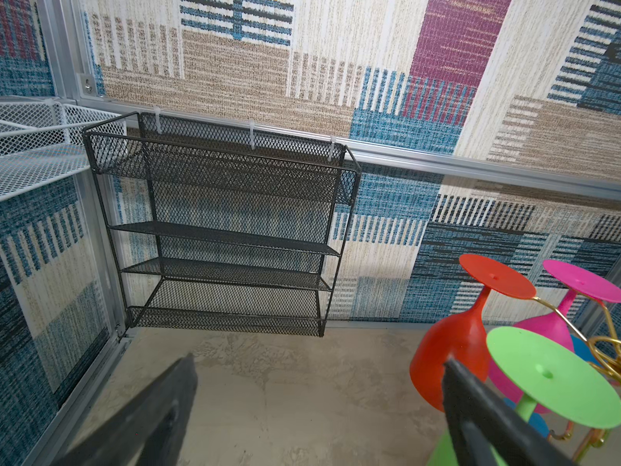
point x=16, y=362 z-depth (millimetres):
362
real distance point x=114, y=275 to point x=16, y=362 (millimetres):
184
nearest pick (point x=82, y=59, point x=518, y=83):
point x=82, y=59
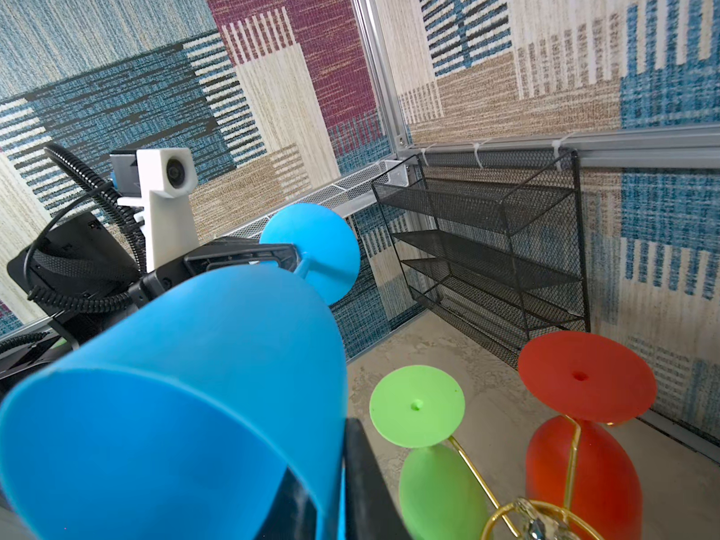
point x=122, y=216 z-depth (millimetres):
225
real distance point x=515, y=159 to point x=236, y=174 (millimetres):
501
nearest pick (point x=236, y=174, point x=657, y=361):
point x=657, y=361
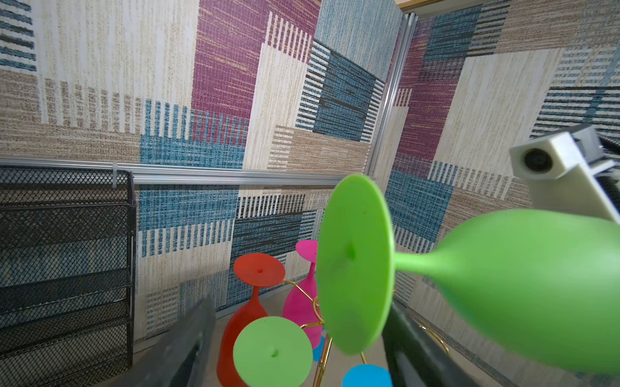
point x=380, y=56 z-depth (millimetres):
750
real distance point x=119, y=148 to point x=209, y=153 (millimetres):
156
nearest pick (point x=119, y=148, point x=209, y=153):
point x=119, y=148
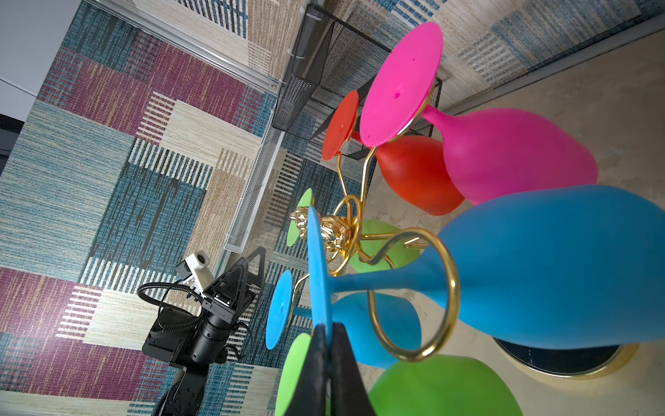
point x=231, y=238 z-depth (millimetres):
725
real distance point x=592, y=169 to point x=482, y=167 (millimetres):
80
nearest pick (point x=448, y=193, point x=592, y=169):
point x=592, y=169
